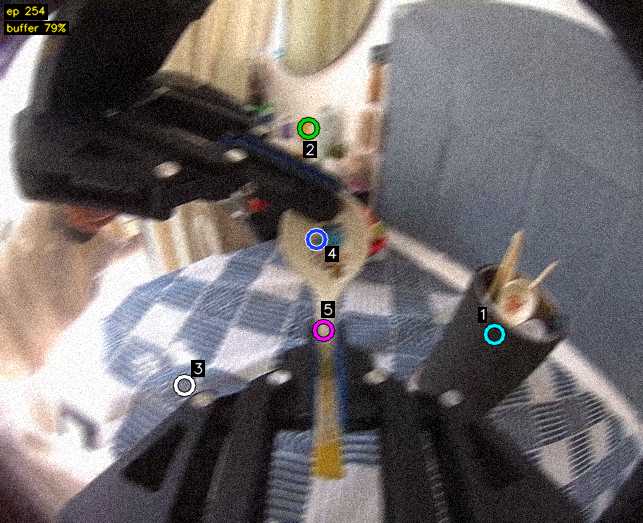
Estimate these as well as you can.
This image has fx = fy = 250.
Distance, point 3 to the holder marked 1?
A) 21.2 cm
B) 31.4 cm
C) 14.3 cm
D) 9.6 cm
B) 31.4 cm
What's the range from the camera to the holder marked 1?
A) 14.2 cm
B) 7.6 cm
A) 14.2 cm
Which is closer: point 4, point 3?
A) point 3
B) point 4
B) point 4
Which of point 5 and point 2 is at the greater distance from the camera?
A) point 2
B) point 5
A) point 2
